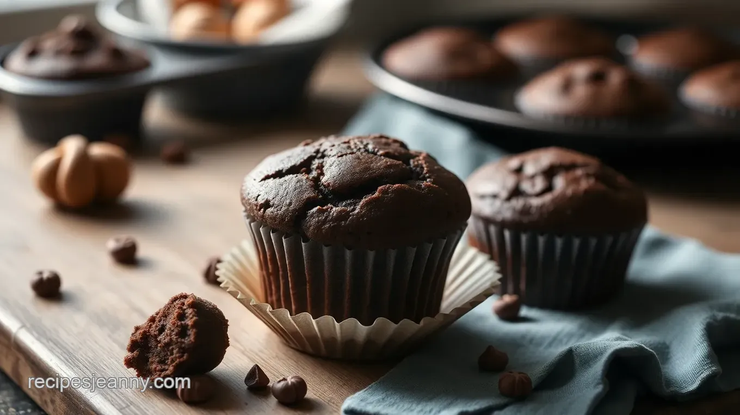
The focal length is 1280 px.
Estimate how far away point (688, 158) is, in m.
0.600
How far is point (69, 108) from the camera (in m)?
0.595
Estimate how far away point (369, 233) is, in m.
0.404
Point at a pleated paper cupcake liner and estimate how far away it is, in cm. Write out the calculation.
Location: (349, 331)
Edges: (227, 291), (491, 293)
Apparent size = sqrt((491 - 227)^2 + (293 - 291)^2) = 264 px
Real size ≈ 8.7 cm
Distance = focal length * real size / apparent size = 1280 * 8.7 / 264 = 42.2 cm
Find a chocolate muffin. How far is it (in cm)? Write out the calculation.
Location: (355, 228)
Edges: (246, 215), (456, 239)
Apparent size = sqrt((456 - 246)^2 + (239 - 215)^2) = 211 px
Real size ≈ 6.9 cm
Distance = focal length * real size / apparent size = 1280 * 6.9 / 211 = 41.9 cm
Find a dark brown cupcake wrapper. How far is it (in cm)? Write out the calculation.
Location: (351, 277)
Edges: (261, 268), (443, 285)
Apparent size = sqrt((443 - 261)^2 + (285 - 268)^2) = 183 px
Real size ≈ 6.0 cm
Distance = focal length * real size / apparent size = 1280 * 6.0 / 183 = 42.0 cm
